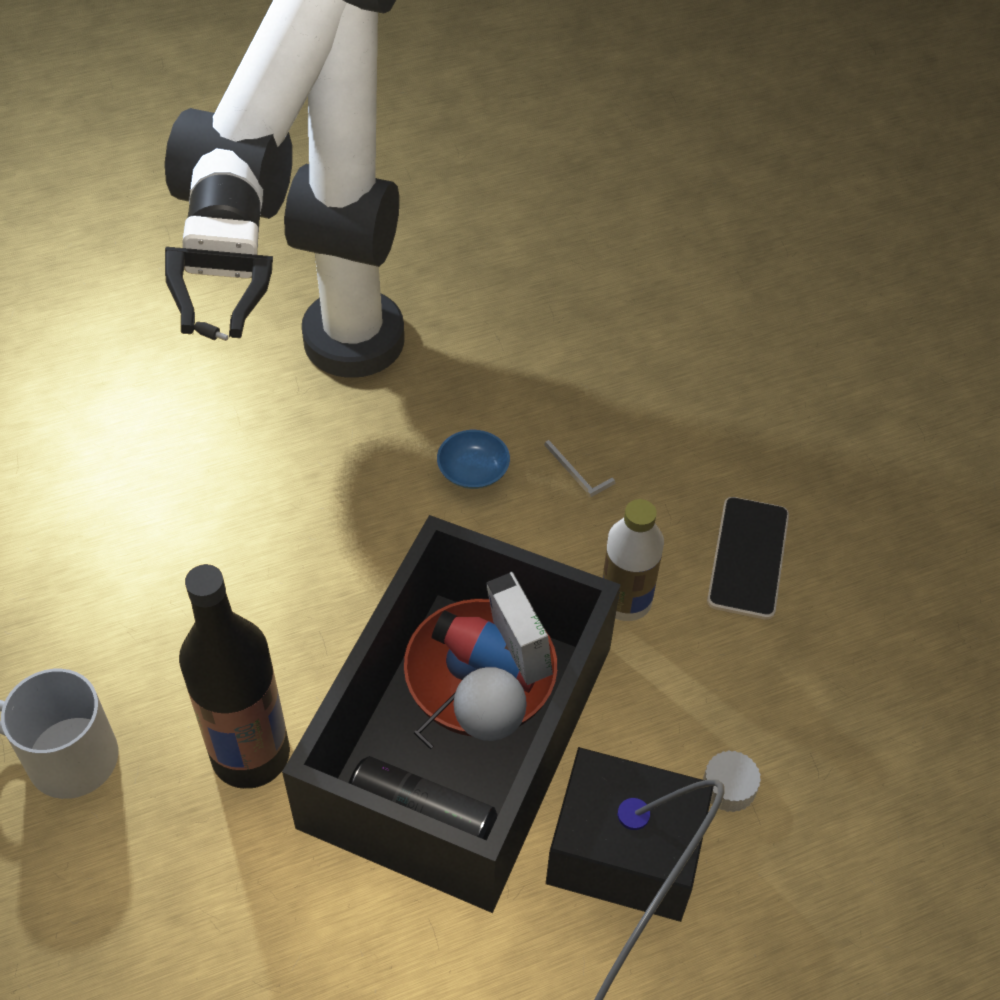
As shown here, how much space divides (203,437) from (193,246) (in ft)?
1.112

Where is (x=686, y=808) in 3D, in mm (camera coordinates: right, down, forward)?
(165, 272, 1246)

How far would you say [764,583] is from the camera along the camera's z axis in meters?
1.476

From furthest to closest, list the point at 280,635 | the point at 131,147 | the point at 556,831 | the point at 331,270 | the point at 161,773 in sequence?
the point at 131,147, the point at 331,270, the point at 280,635, the point at 161,773, the point at 556,831

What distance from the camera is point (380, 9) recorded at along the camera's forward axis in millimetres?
1322

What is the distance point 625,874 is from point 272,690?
34.6 centimetres

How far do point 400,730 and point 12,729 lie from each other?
0.359 metres

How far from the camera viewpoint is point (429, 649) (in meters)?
1.396

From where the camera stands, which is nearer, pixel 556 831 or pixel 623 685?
pixel 556 831

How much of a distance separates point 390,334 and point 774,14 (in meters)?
0.873

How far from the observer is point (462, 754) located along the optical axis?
53.45 inches

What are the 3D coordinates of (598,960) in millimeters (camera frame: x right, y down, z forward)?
(87, 406, 1245)

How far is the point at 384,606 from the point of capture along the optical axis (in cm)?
131.8

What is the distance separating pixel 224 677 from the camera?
1.178 m

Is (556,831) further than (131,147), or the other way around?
(131,147)

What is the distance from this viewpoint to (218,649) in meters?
1.164

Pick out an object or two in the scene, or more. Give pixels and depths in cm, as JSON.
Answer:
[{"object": "bottle", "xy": [476, 644], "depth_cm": 133.3}, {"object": "bowl", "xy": [473, 459], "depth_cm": 157.2}]

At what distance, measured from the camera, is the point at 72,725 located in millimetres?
1366
